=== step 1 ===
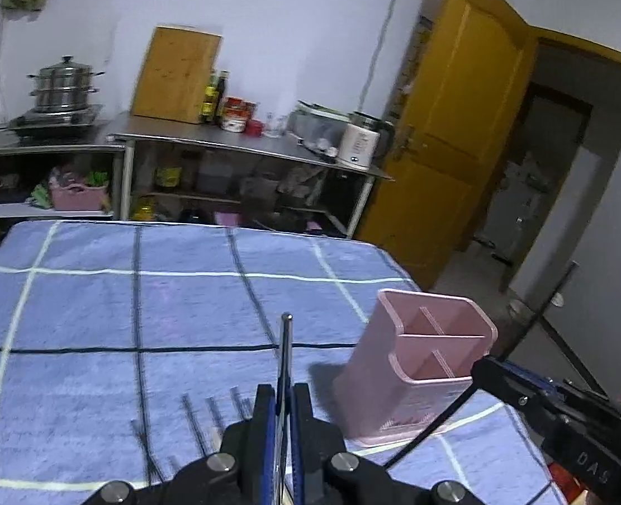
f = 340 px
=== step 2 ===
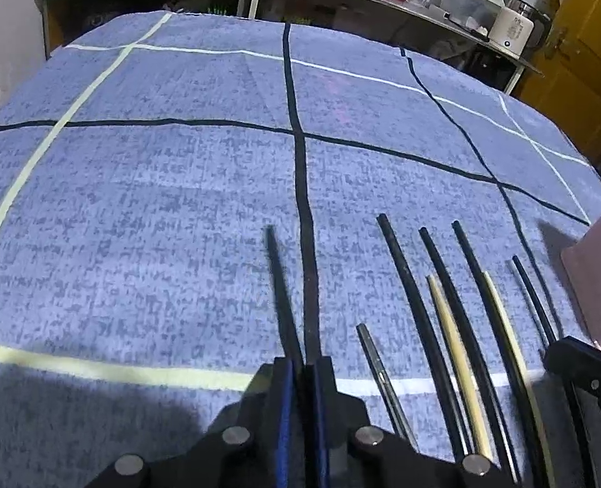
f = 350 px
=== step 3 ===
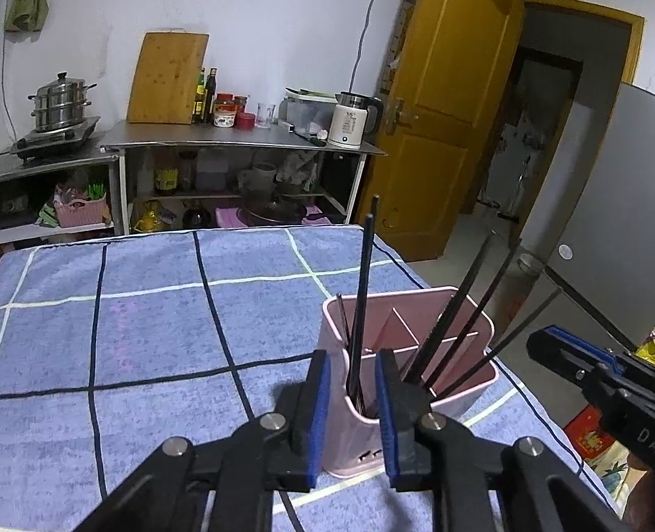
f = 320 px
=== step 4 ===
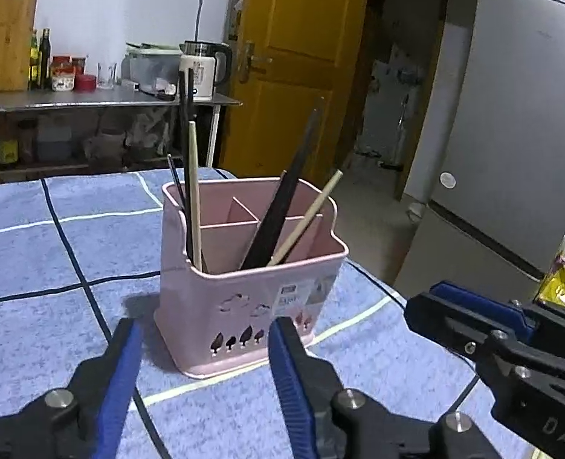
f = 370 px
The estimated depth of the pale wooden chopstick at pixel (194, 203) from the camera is 0.235 m.
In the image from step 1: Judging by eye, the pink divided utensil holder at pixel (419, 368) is 0.340 m from the camera.
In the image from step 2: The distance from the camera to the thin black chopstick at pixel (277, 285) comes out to 0.146 m.
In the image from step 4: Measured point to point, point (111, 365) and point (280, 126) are 1.814 m apart.
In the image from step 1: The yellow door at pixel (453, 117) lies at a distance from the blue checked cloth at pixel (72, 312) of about 1.783 m.
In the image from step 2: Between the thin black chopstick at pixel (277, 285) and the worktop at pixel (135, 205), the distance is 0.079 m.
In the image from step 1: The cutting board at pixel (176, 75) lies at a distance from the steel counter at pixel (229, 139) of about 0.438 m.
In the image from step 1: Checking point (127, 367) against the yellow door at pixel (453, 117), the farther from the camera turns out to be the yellow door at pixel (453, 117).
